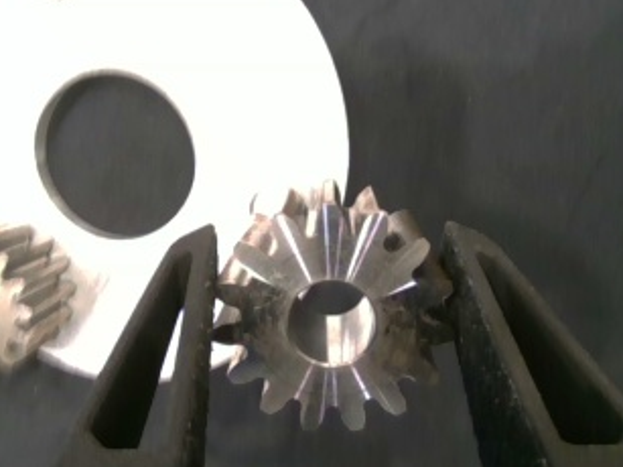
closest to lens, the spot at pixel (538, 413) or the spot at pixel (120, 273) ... The spot at pixel (538, 413)
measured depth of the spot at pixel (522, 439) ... 0.08 m
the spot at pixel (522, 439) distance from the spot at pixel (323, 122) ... 0.12 m
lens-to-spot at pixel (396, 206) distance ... 0.19 m
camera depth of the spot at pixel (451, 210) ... 0.19 m
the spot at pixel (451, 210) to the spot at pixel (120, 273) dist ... 0.10 m
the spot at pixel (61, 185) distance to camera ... 0.20 m
